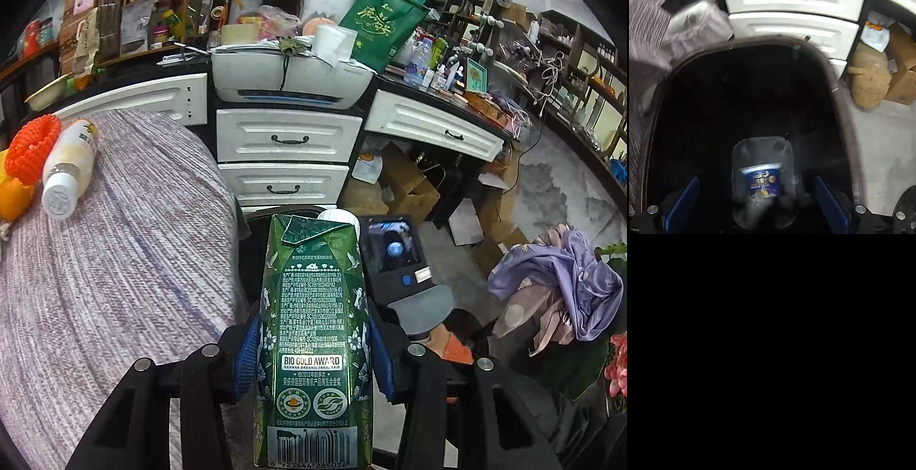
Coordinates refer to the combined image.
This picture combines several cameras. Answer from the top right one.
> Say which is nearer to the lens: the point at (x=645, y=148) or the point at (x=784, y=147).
the point at (x=645, y=148)
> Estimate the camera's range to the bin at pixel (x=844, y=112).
5.2 inches
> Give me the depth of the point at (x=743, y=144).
15.5 inches
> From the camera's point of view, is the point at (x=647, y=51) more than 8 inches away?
nope
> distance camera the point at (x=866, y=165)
24.0 inches
